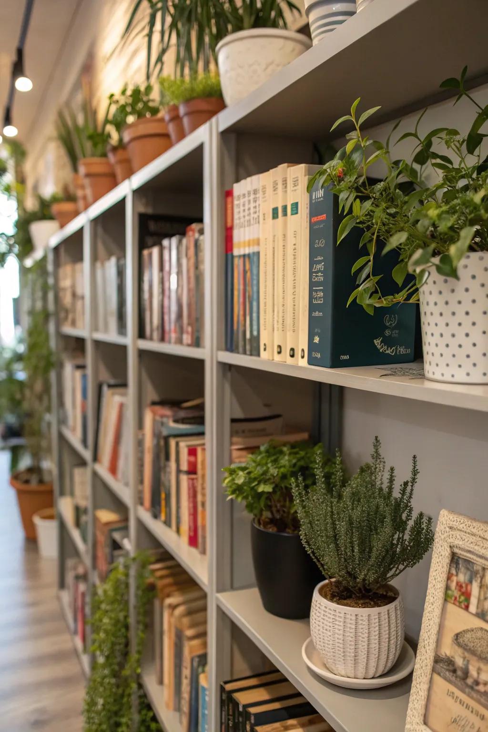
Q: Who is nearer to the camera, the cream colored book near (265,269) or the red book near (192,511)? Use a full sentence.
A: Between the red book near (192,511) and the cream colored book near (265,269), the nearer to the camera turns out to be the cream colored book.
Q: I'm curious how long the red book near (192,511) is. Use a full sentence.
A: The length of the red book near (192,511) is about 0.2 m.
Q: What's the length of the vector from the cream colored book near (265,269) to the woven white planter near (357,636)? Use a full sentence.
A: As the crow flies, the cream colored book near (265,269) to the woven white planter near (357,636) is 0.5 m.
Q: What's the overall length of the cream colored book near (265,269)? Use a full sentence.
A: The estimate for the length of the cream colored book near (265,269) is 0.3 m.
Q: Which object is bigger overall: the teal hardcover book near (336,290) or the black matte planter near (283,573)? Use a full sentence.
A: Setting the teal hardcover book near (336,290) against the black matte planter near (283,573), the bigger one is the teal hardcover book.
